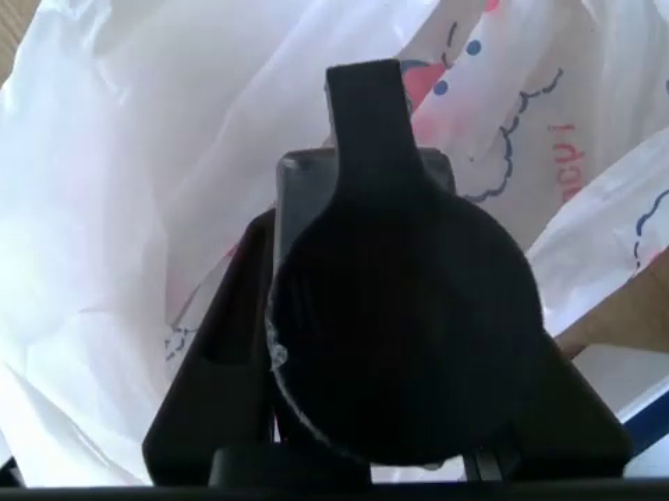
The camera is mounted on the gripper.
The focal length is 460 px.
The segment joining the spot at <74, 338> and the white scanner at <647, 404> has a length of 19.4 cm.
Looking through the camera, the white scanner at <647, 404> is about 15.7 cm away.
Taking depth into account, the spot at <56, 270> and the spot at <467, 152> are 19.0 cm apart.
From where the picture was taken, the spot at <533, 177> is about 22.2 cm away.
